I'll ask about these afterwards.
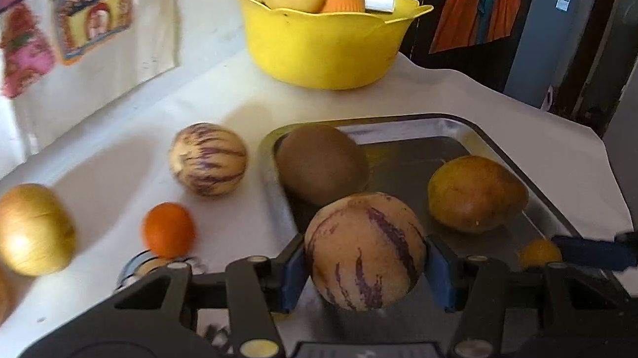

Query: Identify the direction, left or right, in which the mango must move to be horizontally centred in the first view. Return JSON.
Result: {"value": "left"}
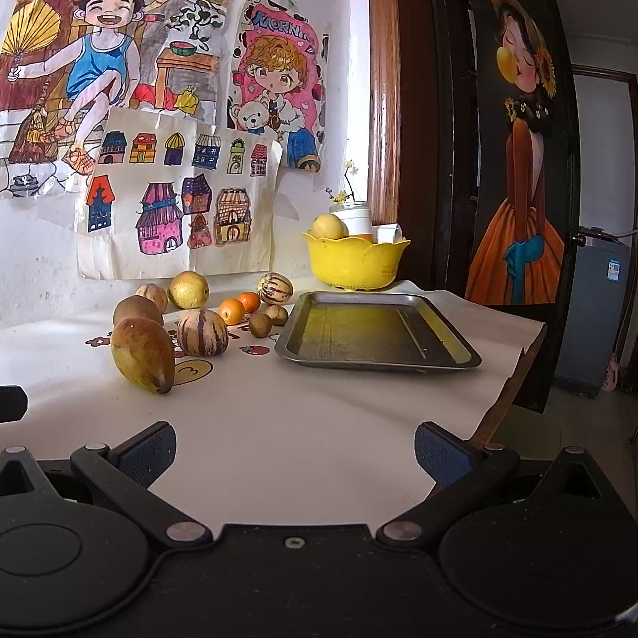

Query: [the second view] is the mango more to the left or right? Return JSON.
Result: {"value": "left"}
